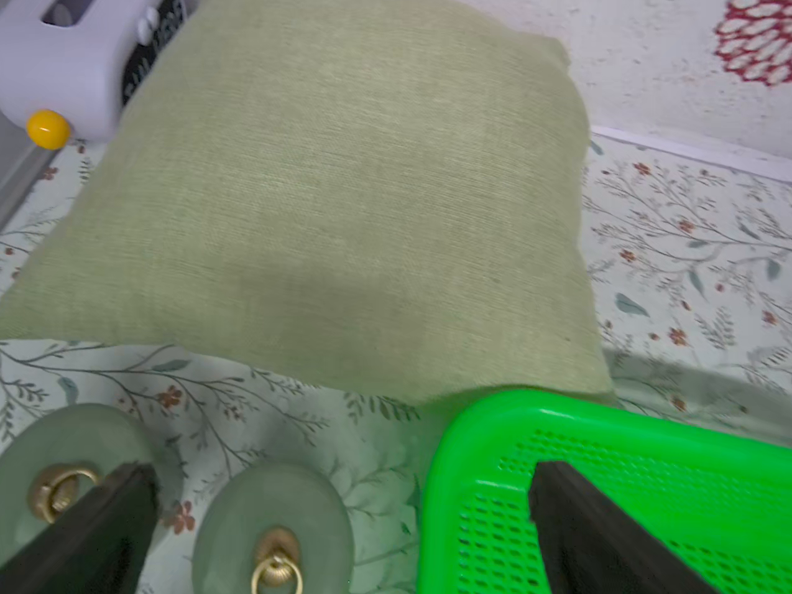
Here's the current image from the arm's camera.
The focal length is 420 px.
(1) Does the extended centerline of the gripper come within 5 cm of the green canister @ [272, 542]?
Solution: No
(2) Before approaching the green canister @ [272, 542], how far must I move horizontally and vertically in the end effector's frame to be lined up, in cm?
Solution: 4.1 cm left, 11.9 cm down
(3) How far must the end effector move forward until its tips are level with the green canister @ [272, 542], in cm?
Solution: 5.6 cm
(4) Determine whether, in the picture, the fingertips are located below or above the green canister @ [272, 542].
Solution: Above
